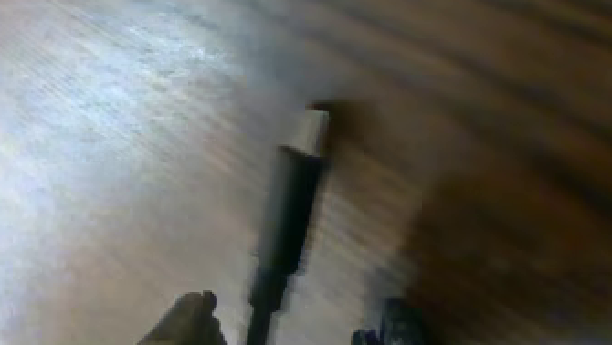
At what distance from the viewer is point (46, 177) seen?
0.153 m

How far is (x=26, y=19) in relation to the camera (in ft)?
0.440

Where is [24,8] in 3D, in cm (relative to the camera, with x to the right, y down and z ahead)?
(-6.5, -3.8, 13.3)

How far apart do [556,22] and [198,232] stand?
81 mm

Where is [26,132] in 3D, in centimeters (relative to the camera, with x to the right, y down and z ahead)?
(-7.2, -1.0, 15.1)

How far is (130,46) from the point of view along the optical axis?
0.116m

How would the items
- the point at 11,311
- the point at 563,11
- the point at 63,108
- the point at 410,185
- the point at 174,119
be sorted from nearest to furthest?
the point at 563,11, the point at 410,185, the point at 174,119, the point at 63,108, the point at 11,311

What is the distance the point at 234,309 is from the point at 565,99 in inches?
3.12

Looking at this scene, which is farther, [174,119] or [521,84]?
[174,119]

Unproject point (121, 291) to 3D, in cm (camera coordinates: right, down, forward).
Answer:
(-4.6, 2.9, 14.9)

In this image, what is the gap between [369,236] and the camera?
0.097 meters

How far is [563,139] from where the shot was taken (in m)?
0.073

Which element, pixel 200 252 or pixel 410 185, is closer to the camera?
pixel 410 185

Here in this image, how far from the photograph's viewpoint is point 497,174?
0.263 ft

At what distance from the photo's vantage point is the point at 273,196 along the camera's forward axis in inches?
4.06

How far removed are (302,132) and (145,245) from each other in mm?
58

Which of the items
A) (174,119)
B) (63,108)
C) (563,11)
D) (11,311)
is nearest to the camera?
(563,11)

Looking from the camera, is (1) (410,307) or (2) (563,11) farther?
(1) (410,307)

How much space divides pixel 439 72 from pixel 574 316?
0.037 meters

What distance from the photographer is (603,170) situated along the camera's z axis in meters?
0.072

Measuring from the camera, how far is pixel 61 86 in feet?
0.442

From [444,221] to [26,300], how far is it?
147 mm
